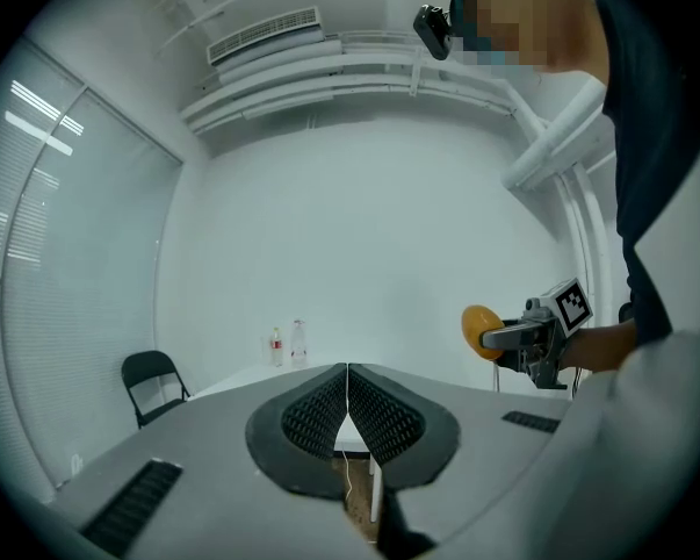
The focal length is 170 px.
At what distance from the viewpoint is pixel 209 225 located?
4.145ft

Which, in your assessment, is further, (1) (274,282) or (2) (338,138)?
(2) (338,138)

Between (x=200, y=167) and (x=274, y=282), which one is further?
(x=200, y=167)

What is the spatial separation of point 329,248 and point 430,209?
0.760 metres

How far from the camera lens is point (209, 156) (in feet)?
4.500

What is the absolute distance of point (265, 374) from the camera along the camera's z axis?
2.903 feet

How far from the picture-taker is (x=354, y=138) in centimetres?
125.2

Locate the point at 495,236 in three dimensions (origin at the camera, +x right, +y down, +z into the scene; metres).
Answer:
(1.084, -0.321, 1.075)

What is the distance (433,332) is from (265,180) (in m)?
1.724

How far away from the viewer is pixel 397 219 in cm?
113.4

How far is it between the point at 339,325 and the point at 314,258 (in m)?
0.469

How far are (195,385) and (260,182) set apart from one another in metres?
1.819

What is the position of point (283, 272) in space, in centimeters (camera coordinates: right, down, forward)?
(-45.0, -5.1, 114.4)

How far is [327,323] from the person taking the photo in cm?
107.9

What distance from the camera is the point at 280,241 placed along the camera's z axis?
3.862 feet

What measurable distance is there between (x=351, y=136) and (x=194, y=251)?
5.638 feet

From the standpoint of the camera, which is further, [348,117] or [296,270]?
[348,117]

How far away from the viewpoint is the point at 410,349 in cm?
102.8

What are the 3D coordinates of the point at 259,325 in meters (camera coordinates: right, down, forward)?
(-0.623, 0.319, 1.106)

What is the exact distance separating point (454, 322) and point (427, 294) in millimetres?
261

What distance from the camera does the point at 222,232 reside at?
1.238 metres
